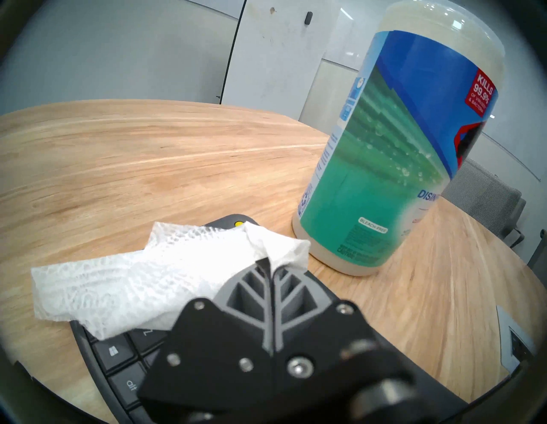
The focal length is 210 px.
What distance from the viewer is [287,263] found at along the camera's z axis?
11.1cm

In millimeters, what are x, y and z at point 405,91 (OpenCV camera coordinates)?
(81, -69, 112)

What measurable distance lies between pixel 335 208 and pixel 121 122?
351mm

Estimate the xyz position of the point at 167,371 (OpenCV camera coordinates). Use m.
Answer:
(-0.026, 0.043, 0.046)

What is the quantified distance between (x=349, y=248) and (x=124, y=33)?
1803 millimetres

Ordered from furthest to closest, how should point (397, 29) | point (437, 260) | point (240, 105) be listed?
point (240, 105), point (437, 260), point (397, 29)

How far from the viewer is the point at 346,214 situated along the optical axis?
15.9 cm

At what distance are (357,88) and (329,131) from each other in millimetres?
2620

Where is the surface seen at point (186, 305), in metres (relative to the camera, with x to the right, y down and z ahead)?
(-0.030, 0.035, 0.070)

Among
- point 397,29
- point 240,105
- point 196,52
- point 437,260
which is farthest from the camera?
point 240,105

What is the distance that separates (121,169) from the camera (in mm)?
209

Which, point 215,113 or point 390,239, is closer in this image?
point 390,239

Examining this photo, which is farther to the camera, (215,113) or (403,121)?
(215,113)

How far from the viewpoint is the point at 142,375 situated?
0.074 meters

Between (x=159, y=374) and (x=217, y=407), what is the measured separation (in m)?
0.018

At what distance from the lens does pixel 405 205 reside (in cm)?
14.0

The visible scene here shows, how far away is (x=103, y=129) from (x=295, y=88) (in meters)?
2.328

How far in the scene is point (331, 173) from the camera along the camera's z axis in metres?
0.163

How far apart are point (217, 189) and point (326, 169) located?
12.6 cm

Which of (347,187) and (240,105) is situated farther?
(240,105)

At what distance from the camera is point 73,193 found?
0.158 m

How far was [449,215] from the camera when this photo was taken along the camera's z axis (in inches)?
18.28

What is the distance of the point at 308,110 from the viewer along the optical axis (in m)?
2.608
